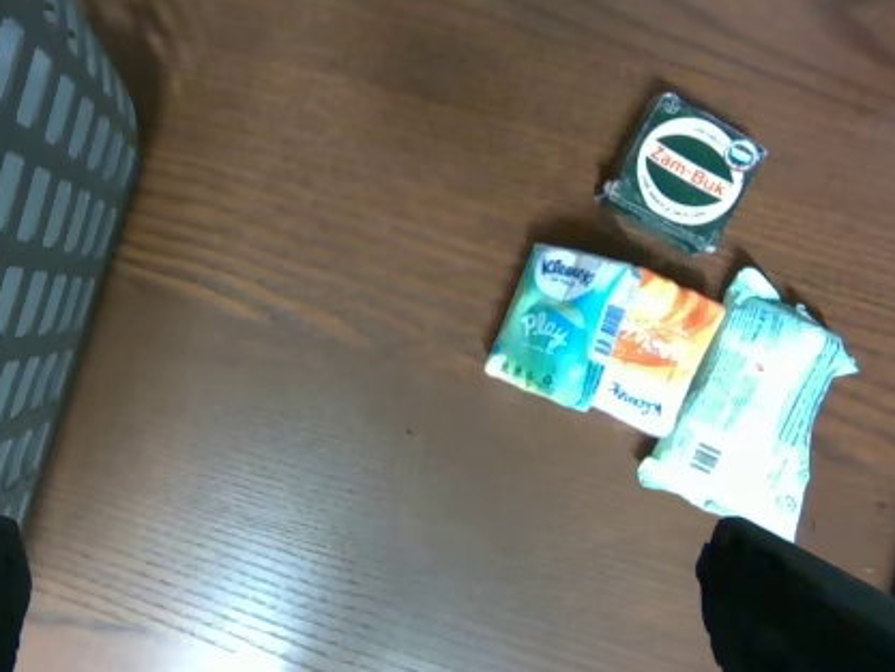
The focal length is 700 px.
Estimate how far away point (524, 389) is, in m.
0.380
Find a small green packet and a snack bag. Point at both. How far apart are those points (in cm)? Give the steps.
Small green packet: at (692, 159), depth ≈ 35.8 cm
Snack bag: at (730, 460), depth ≈ 34.7 cm
Offset across the image ≈ 15.3 cm
Depth offset = 35.8 - 34.7 = 1.1 cm
Straight-line distance = √(offset across the image² + depth offset²) = √(15.3² + 1.1²) = 15.3 cm
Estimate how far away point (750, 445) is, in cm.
34.5
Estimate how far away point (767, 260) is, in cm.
38.0
